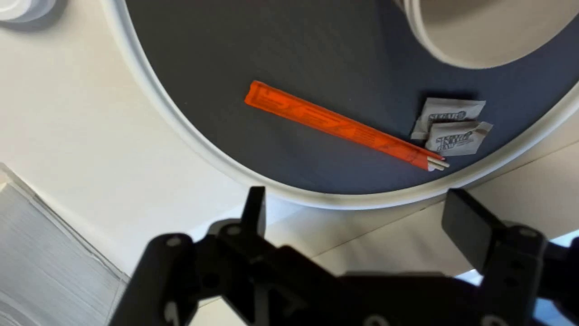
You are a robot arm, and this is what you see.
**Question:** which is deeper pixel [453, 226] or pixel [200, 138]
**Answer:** pixel [200, 138]

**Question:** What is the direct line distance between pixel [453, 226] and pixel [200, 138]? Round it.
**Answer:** about 24 centimeters

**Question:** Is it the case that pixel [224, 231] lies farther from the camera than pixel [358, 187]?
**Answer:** no

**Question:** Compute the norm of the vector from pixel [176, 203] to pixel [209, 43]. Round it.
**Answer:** about 21 centimeters

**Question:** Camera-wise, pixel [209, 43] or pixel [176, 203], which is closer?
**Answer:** pixel [209, 43]

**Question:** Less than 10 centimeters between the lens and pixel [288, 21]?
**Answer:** no

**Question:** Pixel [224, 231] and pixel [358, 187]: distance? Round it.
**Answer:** about 29 centimeters

